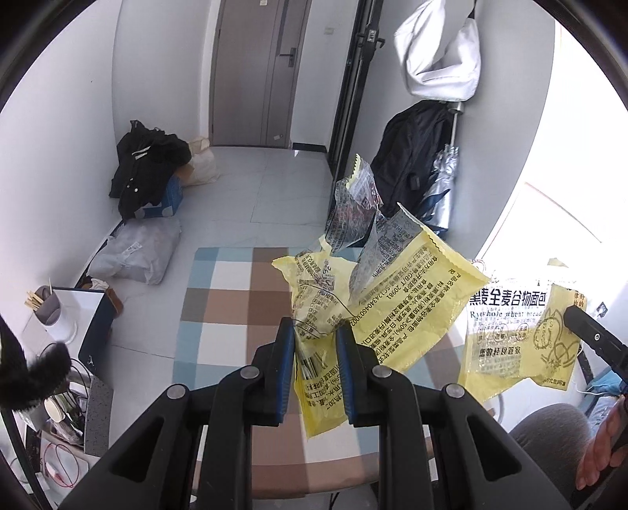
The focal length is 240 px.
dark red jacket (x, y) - Not in frame
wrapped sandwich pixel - Not in the image
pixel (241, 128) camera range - 2065 mm
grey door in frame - YES
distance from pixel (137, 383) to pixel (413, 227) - 831 mm
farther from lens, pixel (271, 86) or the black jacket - Pixel (271, 86)
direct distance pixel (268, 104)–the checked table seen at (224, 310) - 2297 mm
